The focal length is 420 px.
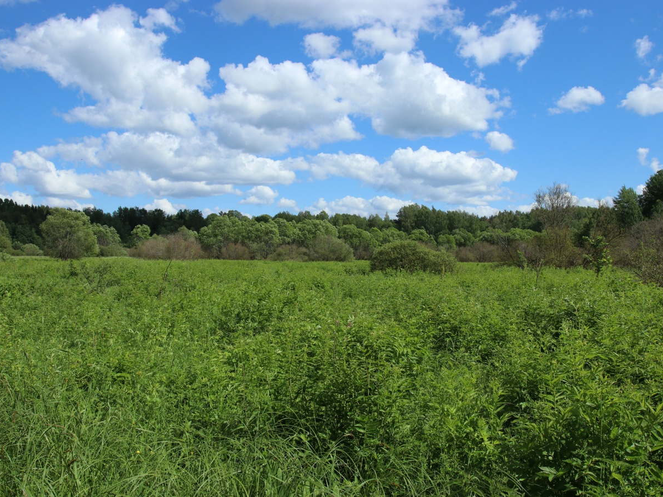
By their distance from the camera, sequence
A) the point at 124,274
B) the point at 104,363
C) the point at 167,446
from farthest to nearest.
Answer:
the point at 124,274 > the point at 104,363 > the point at 167,446

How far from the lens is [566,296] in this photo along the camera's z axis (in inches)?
332

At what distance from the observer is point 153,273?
1664 cm

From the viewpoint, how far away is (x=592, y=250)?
72.9ft

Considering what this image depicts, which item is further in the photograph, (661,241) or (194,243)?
(194,243)

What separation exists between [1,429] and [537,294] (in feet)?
32.3

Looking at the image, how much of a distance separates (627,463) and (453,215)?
76.2 m

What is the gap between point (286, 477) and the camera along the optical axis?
10.0 ft

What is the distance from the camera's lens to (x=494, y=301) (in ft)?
32.3

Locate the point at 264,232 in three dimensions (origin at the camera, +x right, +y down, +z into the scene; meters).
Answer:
(-8.42, -1.97, 52.33)

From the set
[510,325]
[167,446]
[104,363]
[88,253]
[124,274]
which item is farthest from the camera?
[88,253]

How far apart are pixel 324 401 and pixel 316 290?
9175 millimetres

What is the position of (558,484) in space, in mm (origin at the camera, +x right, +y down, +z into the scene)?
(1568, 1631, 2890)

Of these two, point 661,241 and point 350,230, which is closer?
point 661,241

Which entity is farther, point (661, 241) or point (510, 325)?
point (661, 241)

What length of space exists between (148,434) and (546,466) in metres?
3.30

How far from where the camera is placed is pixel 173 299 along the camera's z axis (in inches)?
420

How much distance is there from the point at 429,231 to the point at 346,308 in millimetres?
65516

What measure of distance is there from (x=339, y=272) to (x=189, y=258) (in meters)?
21.9

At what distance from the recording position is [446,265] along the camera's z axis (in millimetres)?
21975

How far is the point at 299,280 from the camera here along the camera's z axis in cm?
1447

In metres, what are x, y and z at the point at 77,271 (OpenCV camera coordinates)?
(-10.69, 0.97, 17.34)

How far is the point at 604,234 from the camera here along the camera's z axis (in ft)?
86.0
